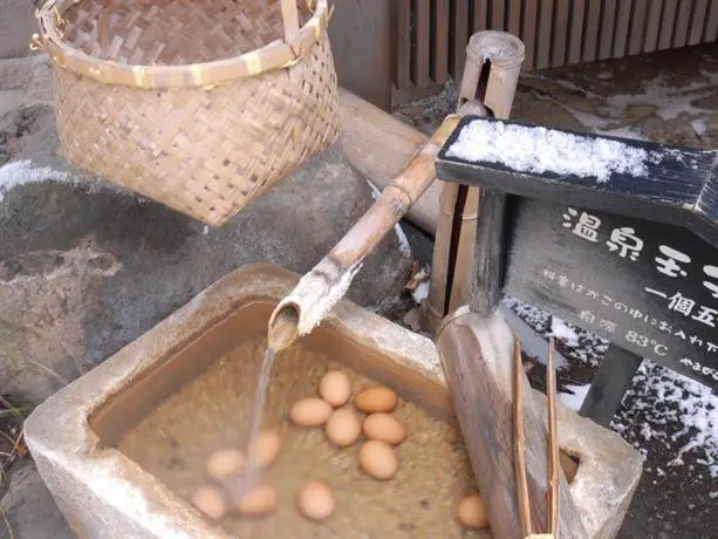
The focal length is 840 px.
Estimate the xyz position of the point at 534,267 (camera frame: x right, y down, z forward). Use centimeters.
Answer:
(45, 0, 217)

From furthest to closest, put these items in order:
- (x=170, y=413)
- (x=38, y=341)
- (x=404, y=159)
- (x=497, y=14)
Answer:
1. (x=497, y=14)
2. (x=404, y=159)
3. (x=38, y=341)
4. (x=170, y=413)

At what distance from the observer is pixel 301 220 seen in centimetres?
340

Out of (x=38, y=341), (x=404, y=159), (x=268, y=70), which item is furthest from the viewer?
(x=404, y=159)

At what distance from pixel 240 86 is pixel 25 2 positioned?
8.73 ft

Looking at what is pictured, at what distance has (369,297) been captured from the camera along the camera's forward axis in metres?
3.54

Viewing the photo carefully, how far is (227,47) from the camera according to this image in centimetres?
295

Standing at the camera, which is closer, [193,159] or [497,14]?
[193,159]

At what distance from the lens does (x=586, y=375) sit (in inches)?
134

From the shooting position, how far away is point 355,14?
13.2 feet

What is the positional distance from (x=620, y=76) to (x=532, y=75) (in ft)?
1.94

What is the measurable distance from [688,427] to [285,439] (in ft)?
5.32

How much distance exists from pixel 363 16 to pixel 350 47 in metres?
0.16

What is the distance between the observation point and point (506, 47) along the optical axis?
2.76m

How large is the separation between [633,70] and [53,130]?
388cm

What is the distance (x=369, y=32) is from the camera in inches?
162

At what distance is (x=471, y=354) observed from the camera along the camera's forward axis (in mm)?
2316

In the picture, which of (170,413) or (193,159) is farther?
(170,413)

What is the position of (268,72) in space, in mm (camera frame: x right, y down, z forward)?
(-220, -481, 2047)

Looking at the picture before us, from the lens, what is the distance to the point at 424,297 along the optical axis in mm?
3660

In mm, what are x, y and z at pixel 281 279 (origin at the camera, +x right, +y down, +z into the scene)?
(-246, 32, 2674)

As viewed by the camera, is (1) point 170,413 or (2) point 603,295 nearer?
(2) point 603,295

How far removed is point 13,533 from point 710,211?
2394mm
